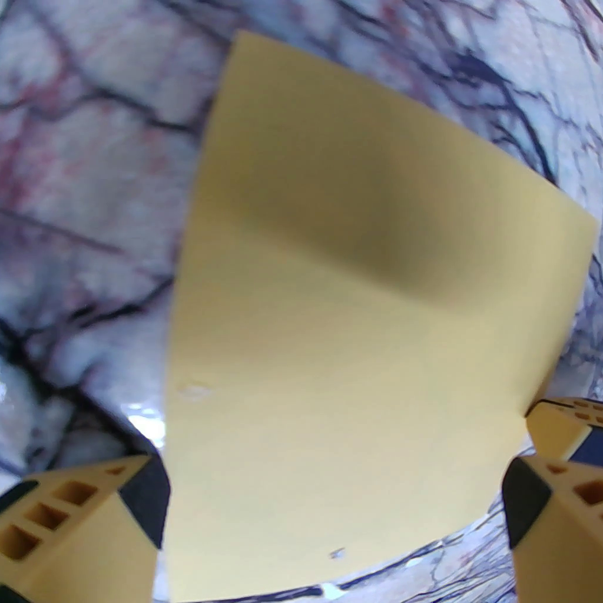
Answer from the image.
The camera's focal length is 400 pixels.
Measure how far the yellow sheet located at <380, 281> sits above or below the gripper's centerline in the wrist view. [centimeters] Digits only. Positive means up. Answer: 3.5
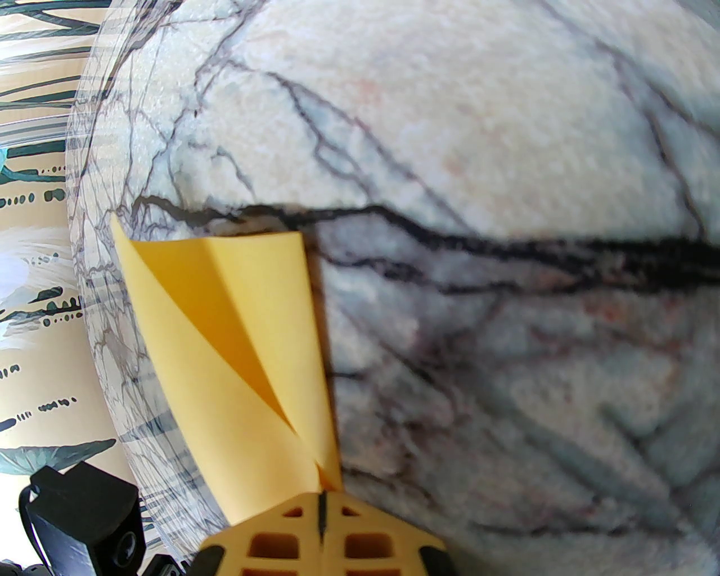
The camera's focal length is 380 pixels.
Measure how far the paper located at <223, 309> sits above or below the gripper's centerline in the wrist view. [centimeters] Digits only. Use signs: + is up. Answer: 3.7
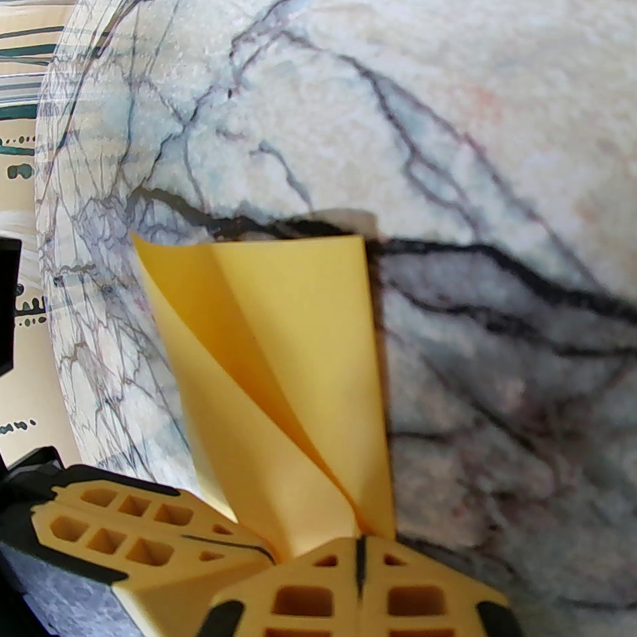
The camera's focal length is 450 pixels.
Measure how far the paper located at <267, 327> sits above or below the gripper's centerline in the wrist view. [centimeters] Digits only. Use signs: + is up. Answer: 3.3
